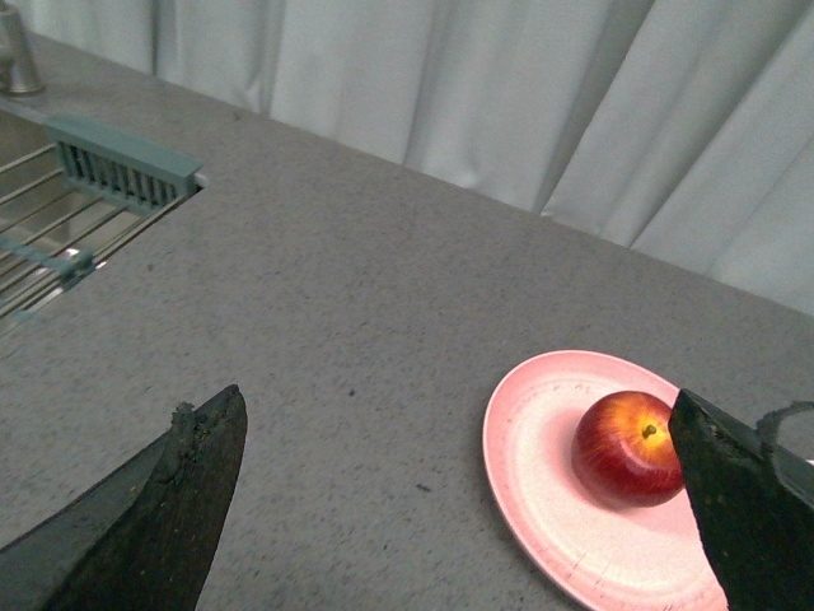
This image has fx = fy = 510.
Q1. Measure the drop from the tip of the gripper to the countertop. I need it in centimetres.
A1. 26

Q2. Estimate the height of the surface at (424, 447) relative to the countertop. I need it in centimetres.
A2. 0

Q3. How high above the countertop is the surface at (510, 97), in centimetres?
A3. 13

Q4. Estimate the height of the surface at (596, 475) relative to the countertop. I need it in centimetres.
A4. 4

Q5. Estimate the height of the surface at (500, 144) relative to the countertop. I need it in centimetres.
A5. 7

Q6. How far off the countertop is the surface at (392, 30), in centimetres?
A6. 16

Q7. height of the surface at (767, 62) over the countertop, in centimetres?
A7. 24

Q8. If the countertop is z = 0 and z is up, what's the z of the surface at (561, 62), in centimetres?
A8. 19

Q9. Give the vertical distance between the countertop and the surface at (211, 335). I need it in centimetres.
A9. 0

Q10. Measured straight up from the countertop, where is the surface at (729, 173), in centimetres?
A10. 14

